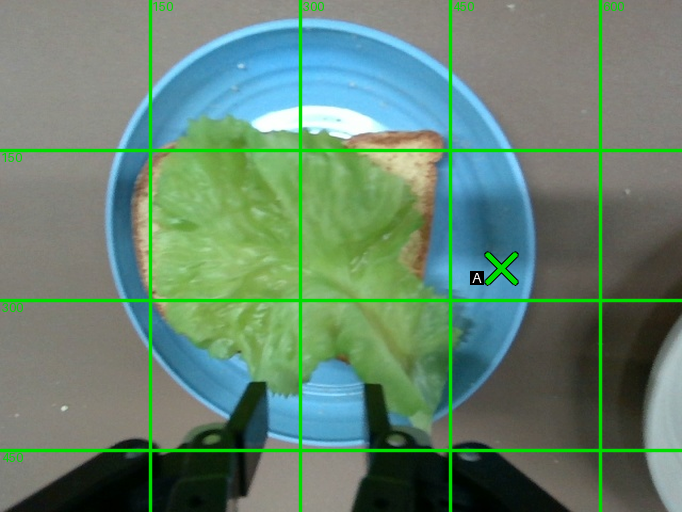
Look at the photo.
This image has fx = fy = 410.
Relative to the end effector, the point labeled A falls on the right.
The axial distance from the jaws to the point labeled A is 0.022m.
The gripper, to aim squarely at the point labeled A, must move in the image up.
